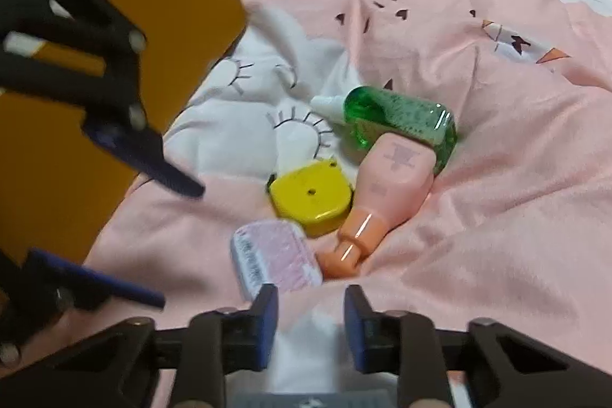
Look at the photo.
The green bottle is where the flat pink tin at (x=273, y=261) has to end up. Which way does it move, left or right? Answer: Right
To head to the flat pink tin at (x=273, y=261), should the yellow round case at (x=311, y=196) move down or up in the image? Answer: Down
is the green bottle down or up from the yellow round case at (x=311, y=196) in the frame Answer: Up
